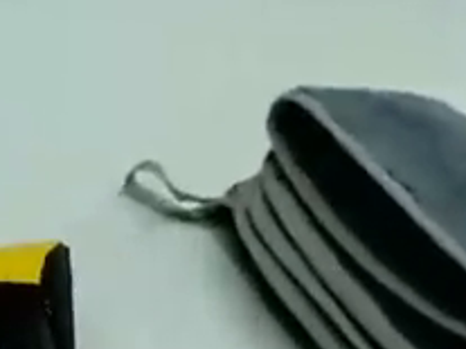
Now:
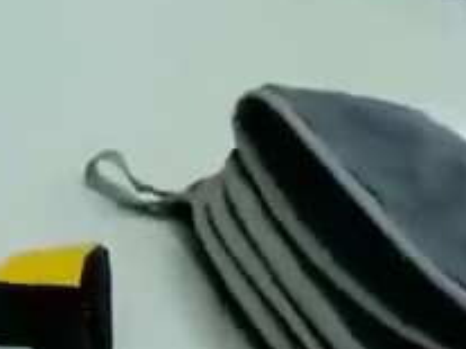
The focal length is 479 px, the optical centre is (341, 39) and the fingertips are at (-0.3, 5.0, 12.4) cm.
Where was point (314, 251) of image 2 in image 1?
[353, 248]
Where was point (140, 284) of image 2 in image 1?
[184, 288]
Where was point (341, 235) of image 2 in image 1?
[379, 231]
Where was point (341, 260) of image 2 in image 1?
[380, 255]
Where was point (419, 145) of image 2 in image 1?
[448, 138]
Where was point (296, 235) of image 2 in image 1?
[335, 233]
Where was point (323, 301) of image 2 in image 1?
[366, 297]
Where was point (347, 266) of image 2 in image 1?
[387, 262]
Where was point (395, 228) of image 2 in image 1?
[431, 222]
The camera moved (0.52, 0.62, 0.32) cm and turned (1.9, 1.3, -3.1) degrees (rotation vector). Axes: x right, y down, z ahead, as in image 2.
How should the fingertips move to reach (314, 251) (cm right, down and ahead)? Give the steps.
Same point in image 1: (353, 248)
Lens distortion: too large to triangulate
Depth by eye ≈ 13.7 cm
Right of the camera ≈ -0.9 cm
Down from the camera ≈ 6.5 cm
From the fingertips = (right, down, depth) - fingertips = (-0.9, 6.5, 13.7) - (-0.3, 5.0, 12.4) = (-0.6, 1.5, 1.3) cm
Would the fingertips close on that exact spot? maybe
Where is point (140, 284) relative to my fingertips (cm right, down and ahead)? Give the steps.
Same point in image 1: (184, 288)
Lens distortion: too large to triangulate
Depth by eye ≈ 14.4 cm
Right of the camera ≈ -7.2 cm
Down from the camera ≈ 8.8 cm
From the fingertips = (right, down, depth) - fingertips = (-7.2, 8.8, 14.4) - (-0.3, 5.0, 12.4) = (-6.9, 3.8, 2.0) cm
Would the fingertips close on that exact spot? no
